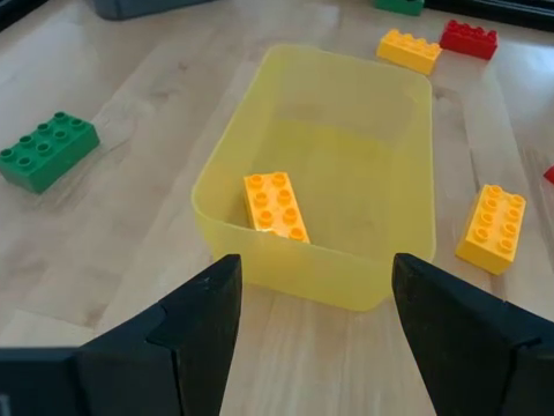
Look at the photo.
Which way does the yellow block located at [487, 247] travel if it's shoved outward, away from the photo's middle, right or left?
right
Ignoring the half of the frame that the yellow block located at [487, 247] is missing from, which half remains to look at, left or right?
right
